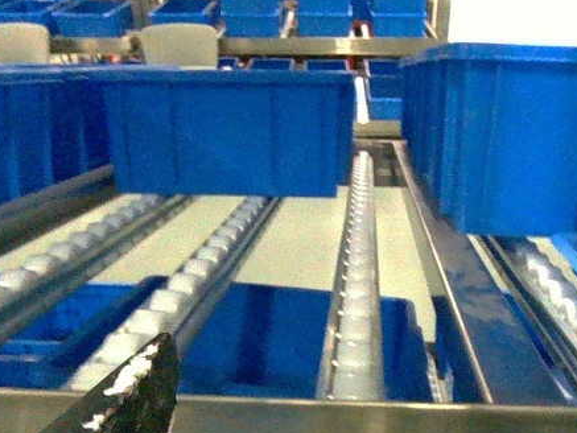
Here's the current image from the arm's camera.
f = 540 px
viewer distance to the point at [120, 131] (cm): 74.6
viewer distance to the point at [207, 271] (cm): 49.8
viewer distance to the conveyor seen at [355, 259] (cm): 50.6
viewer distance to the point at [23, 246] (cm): 62.4
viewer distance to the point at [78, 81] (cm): 75.4
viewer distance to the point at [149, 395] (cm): 8.9
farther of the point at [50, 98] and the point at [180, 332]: point at [50, 98]
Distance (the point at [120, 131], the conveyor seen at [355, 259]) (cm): 40.6
